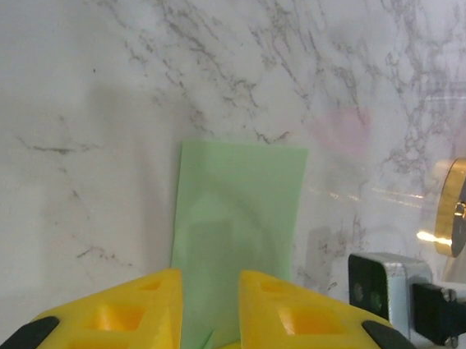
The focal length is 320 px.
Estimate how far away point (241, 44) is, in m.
0.154
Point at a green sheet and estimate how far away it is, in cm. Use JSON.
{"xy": [238, 190], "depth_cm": 17.0}
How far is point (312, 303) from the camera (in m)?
0.070
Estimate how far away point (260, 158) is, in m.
0.177
